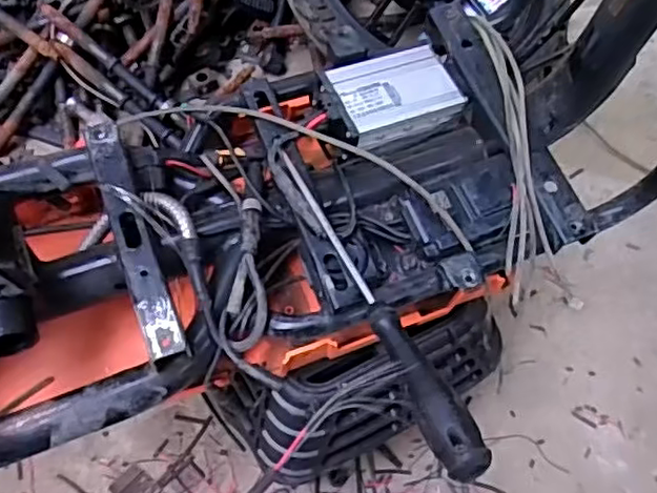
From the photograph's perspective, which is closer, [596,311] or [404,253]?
[404,253]

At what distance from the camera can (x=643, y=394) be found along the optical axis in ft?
2.482

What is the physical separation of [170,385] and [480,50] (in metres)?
0.360

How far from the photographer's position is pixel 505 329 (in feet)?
2.579

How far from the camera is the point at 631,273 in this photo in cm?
82.5

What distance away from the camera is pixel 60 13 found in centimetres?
83.0

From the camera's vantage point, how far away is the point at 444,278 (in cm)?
47.0

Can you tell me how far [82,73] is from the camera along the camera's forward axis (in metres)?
0.820

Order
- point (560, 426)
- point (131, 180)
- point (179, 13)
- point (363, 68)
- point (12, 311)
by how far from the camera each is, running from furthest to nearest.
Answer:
point (179, 13), point (560, 426), point (363, 68), point (131, 180), point (12, 311)

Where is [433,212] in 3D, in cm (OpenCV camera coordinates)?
(7.9, -2.5, 49.4)

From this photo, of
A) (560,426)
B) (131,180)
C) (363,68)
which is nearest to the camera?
(131,180)

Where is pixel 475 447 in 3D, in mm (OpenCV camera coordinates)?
(76, 104, 343)

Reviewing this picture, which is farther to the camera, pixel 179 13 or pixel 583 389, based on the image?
pixel 179 13

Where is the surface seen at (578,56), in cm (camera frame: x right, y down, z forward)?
(18.9, -14.3, 49.2)

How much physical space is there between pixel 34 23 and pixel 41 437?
0.597 meters

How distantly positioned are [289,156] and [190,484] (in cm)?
39.3

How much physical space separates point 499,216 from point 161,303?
252mm

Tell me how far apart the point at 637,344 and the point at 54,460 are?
673 mm

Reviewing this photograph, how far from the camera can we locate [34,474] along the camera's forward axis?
70.8 cm

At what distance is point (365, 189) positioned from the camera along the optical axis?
528mm

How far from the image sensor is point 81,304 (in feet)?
1.598

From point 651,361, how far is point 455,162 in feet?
1.370
